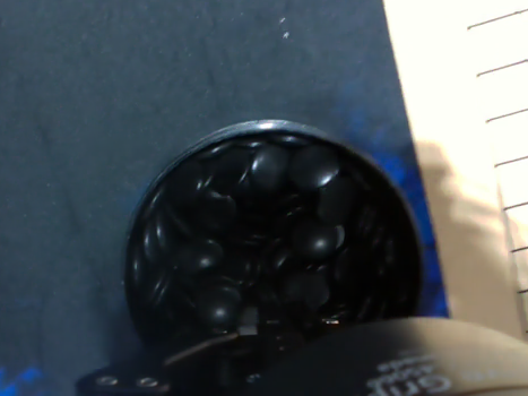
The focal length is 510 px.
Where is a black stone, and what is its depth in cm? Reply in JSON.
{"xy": [316, 160], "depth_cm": 21.8}
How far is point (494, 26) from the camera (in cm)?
24.3
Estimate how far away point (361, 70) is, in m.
0.252
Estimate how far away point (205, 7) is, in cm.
25.1
